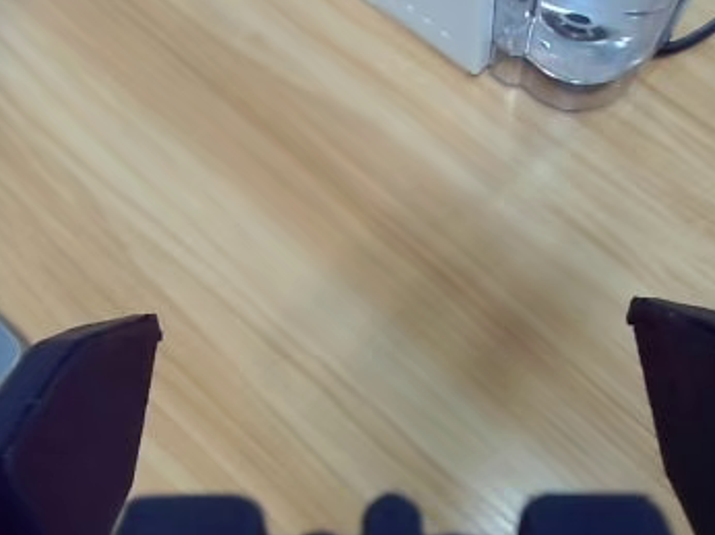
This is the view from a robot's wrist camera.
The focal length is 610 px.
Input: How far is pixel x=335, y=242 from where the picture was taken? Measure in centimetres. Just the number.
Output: 33.2
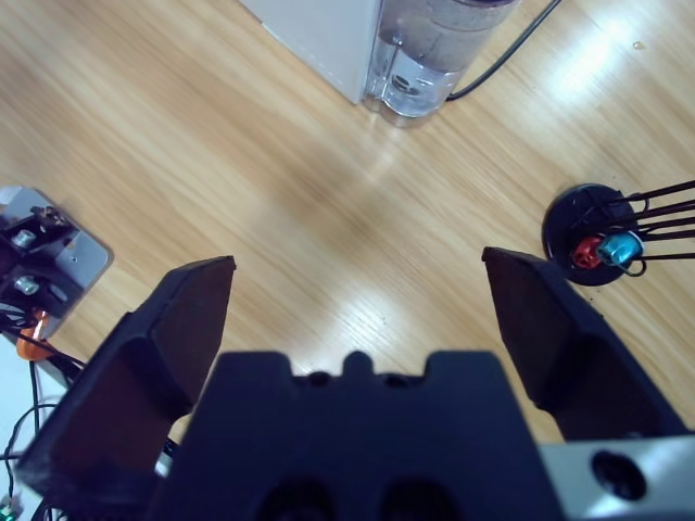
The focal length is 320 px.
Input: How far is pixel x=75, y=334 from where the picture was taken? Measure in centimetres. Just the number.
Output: 31.2
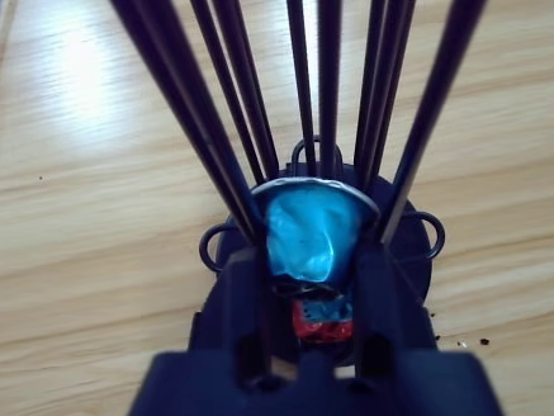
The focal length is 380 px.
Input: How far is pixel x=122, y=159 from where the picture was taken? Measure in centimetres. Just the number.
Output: 23.9
